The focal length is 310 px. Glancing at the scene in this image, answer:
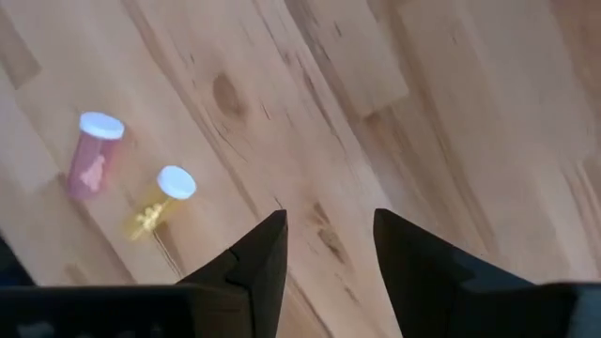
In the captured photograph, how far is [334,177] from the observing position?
0.214 m

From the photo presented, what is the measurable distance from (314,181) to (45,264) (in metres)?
0.257

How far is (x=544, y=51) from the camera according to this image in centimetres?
17.9

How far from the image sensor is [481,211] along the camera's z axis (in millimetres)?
206

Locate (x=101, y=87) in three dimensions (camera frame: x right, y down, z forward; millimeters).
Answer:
(-152, -61, 225)

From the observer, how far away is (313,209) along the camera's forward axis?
22.2cm

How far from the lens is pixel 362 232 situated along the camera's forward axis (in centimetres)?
22.1

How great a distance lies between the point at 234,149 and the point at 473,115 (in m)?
0.163

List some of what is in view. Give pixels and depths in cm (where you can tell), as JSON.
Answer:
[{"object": "pink bottle", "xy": [92, 155], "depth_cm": 22.8}, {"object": "yellow bottle", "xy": [161, 199]}]

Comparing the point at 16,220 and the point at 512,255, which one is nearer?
the point at 512,255

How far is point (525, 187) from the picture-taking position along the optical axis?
0.653 feet

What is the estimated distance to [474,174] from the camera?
20.1 centimetres

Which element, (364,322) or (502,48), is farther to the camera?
(364,322)

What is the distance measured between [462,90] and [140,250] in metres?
0.272

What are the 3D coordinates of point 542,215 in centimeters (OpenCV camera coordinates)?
(15.8, 3.1, 20.2)

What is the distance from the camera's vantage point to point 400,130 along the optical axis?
0.661 feet

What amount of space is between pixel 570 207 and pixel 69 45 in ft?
1.204

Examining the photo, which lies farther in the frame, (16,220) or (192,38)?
(16,220)
